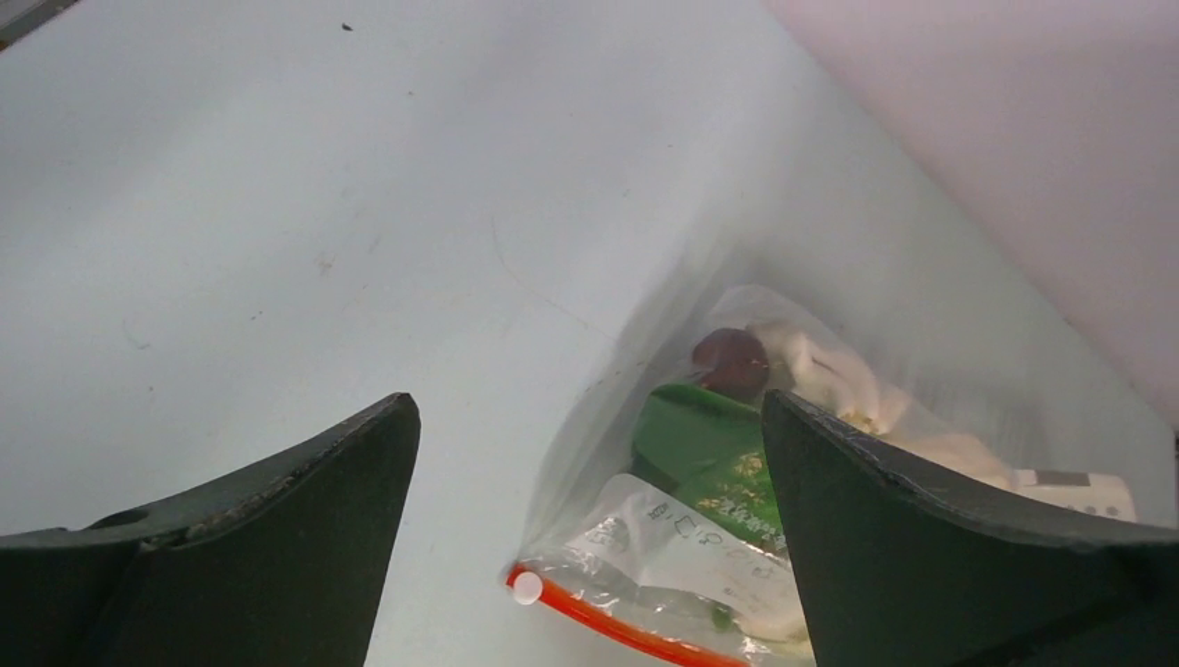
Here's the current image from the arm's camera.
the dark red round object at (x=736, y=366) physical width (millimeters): 47
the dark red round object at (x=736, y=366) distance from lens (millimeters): 380
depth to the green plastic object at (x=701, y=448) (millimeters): 345
